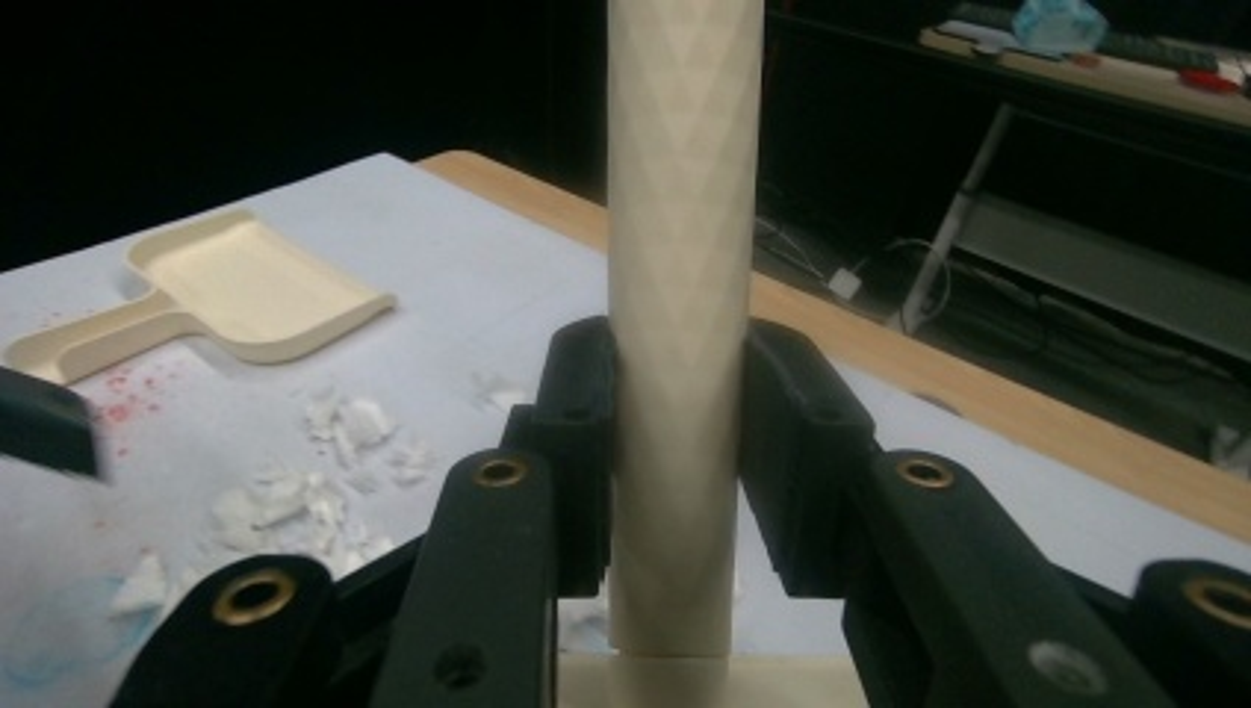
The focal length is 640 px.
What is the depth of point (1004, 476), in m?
0.38
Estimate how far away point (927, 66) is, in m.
1.00
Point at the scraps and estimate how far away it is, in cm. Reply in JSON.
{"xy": [320, 508], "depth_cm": 30.9}
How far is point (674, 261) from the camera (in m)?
0.09
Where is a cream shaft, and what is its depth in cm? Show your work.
Position in the image: (680, 296)
Endpoints: (621, 354), (742, 354)
Apparent size = 742 - 621 = 121 px
True size ≈ 1.8 cm
Depth = focal length × true size / apparent size = 640 × 1.8 / 121 = 9.5 cm
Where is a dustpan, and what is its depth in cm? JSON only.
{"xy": [234, 296], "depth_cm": 43.1}
